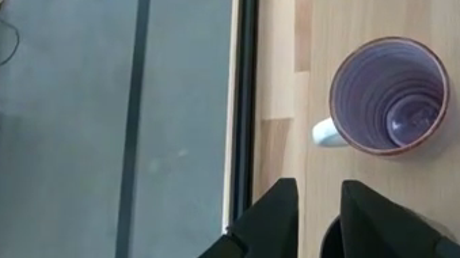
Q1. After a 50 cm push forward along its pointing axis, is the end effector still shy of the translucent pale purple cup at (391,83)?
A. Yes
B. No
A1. B.

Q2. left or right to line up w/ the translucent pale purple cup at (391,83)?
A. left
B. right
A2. B.

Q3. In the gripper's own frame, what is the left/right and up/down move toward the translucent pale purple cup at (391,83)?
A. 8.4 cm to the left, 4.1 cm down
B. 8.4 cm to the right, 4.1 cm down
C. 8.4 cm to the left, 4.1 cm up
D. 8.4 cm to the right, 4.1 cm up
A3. B.

